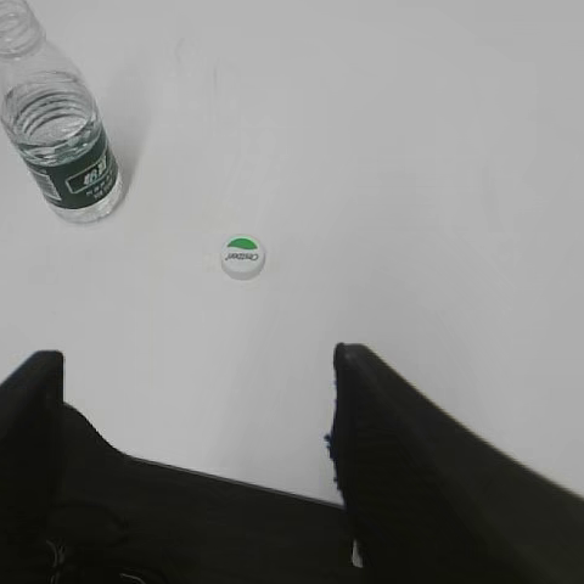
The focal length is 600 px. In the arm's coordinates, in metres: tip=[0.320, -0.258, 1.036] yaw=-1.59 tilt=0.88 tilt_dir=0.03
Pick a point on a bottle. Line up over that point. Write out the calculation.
Bottle: pixel (49, 112)
Spot straight below the gripper: (225, 541)
Gap right in the picture: about -0.093 m
Gap up in the picture: about 0.211 m
Picture right, in the arm's axes = (cos(yaw), sin(yaw)) = (cos(-1.59), sin(-1.59)) = (-0.019, -1.000)
Picture up, in the arm's axes = (-sin(yaw), cos(yaw)) = (1.000, -0.019)
Move = gap right * picture right + gap up * picture up = -0.093 * (-0.019, -1.000) + 0.211 * (1.000, -0.019) = (0.213, 0.089) m
Goal = tip + move = (0.320, -0.258) + (0.213, 0.089) = (0.533, -0.169) m
Distance to move = sqrt(0.213^2 + 0.089^2) = 0.231 m
Already lined up (within 0.02 m)? 0.231 >= 0.02, so no
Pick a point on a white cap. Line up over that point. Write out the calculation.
White cap: pixel (243, 256)
Spot straight below the gripper: (225, 541)
Gap right in the picture: about 0.023 m
Gap up in the picture: about 0.162 m
Picture right, in the arm's axes = (cos(yaw), sin(yaw)) = (cos(-1.59), sin(-1.59)) = (-0.019, -1.000)
Picture up, in the arm's axes = (-sin(yaw), cos(yaw)) = (1.000, -0.019)
Move = gap right * picture right + gap up * picture up = 0.023 * (-0.019, -1.000) + 0.162 * (1.000, -0.019) = (0.162, -0.026) m
Goal = tip + move = (0.320, -0.258) + (0.162, -0.026) = (0.482, -0.284) m
Distance to move = sqrt(0.162^2 + (-0.026)^2) = 0.164 m
Already lined up (within 0.02 m)? 0.164 >= 0.02, so no
